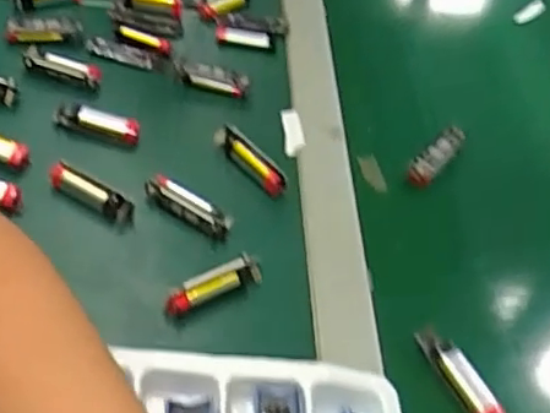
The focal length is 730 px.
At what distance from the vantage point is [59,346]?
310mm

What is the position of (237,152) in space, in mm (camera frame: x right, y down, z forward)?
(-30, -42, 560)

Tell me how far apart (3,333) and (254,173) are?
0.905ft

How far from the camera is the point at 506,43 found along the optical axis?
833 mm

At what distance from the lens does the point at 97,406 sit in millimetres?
297

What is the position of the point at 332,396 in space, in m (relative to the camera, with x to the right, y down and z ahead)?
(0.031, 0.108, 0.432)

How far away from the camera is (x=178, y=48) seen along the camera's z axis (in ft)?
2.166

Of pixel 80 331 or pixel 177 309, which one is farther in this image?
pixel 177 309

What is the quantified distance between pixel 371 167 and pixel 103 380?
1.193ft

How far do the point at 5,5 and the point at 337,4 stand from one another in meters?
0.371

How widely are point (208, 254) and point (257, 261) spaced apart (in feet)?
0.113

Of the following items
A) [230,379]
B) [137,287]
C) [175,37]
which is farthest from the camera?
[175,37]

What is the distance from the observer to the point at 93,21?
0.668 metres

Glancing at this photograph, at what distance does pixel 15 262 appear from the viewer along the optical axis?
327 millimetres

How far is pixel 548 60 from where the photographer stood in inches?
30.41

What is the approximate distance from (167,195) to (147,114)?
11.1 cm

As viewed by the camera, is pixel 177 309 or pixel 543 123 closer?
pixel 177 309

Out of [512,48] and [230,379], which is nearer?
[230,379]

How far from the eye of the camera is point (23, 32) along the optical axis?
61.7 centimetres

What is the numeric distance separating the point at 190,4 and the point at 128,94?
14.6 cm

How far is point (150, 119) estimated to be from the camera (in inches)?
23.61

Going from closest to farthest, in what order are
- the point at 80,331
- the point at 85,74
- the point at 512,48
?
1. the point at 80,331
2. the point at 85,74
3. the point at 512,48

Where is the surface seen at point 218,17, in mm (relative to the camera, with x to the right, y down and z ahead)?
(-56, -184, 699)
